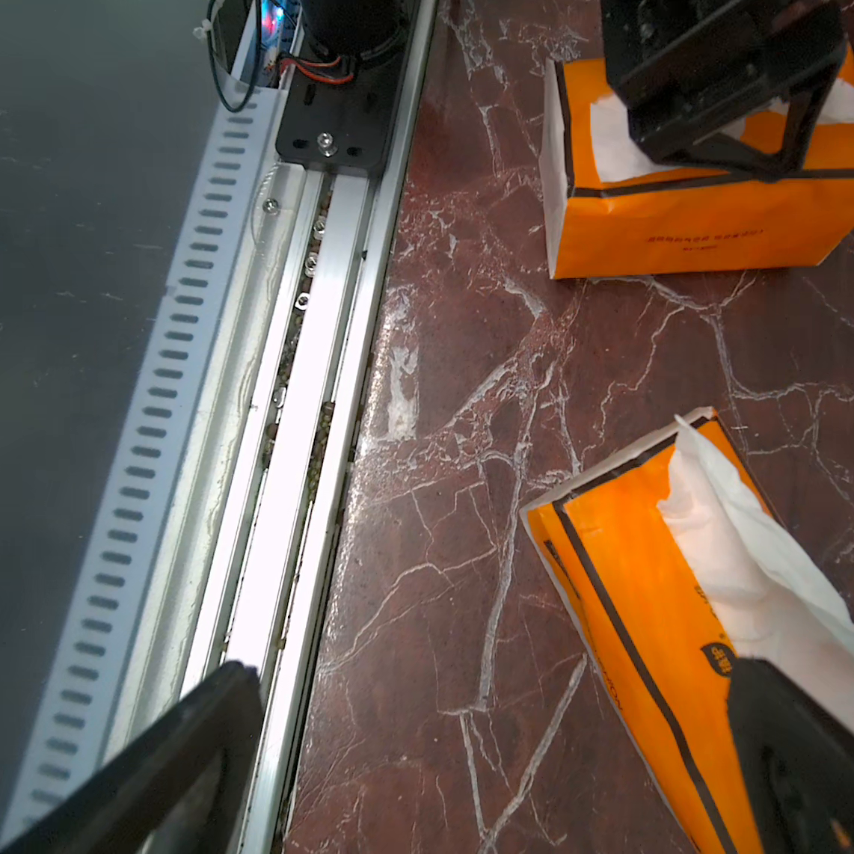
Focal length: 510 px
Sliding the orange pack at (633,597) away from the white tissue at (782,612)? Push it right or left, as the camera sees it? left
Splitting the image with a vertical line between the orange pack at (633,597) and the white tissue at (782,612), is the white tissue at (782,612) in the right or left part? right
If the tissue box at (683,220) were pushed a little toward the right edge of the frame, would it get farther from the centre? yes
